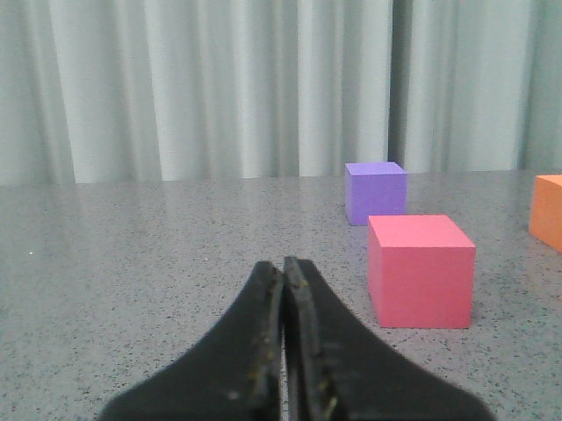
With fake shallow focus locked on the nearest part of the scene, which of the orange cube at x=545, y=224 or the red-pink cube at x=420, y=258 would look crisper?
Answer: the red-pink cube
To wedge a folded napkin into the gap between the red-pink cube at x=420, y=258 and the orange cube at x=545, y=224, which side of the orange cube at x=545, y=224 should it go against, from the camera's view: left or right?
Answer: left
In the camera image, which way does the gripper travel when it goes straight from the orange cube at x=545, y=224 over to the red-pink cube at x=420, y=258: right or left?
Answer: left
If the two objects were actually the same size, which would look smaller in the image, the red-pink cube at x=420, y=258 or the orange cube at x=545, y=224?
Answer: the orange cube
